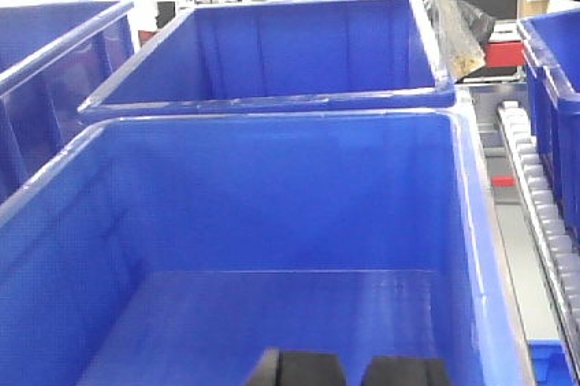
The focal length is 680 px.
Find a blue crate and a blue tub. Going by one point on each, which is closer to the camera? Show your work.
Blue crate: pixel (364, 52), depth ≈ 105.5 cm
Blue tub: pixel (90, 329), depth ≈ 56.5 cm
Depths: 56.5 < 105.5
Answer: blue tub
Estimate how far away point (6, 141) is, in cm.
74.5
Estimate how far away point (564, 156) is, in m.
0.699
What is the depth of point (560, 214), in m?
0.773
